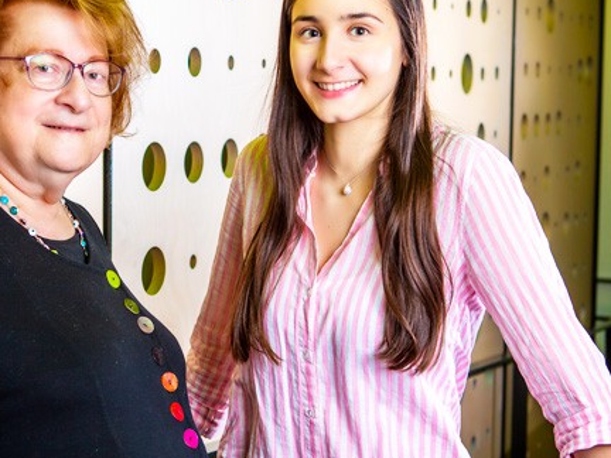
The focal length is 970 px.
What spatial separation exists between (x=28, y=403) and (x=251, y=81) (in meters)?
1.56

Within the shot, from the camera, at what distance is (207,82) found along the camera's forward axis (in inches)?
99.1

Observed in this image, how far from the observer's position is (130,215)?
2.32 m

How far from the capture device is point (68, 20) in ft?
4.73

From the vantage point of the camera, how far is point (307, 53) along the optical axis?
1650 millimetres

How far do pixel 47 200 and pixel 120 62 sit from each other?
0.25 meters

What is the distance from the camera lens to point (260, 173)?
1.85m

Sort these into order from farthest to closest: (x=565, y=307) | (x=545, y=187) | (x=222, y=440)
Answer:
1. (x=545, y=187)
2. (x=222, y=440)
3. (x=565, y=307)

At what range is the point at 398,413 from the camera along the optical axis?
1607mm

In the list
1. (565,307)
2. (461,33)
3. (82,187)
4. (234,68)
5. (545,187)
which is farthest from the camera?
(545,187)

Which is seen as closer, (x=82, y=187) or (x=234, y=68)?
(x=82, y=187)

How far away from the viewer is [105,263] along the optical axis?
1.60 m

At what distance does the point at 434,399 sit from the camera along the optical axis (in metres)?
1.62

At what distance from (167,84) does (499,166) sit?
1.08 m

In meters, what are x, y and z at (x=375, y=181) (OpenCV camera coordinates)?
(0.12, -0.08, 1.67)

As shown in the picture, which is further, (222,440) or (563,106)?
(563,106)

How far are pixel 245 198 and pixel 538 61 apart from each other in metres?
2.88

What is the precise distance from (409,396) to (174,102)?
1.13 m

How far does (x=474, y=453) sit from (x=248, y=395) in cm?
245

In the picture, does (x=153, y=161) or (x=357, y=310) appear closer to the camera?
(x=357, y=310)

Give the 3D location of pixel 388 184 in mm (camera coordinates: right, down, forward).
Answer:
(139, -75, 1637)

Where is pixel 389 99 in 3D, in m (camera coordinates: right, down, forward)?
(0.15, -0.23, 1.70)

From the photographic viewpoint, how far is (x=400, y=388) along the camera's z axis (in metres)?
1.61
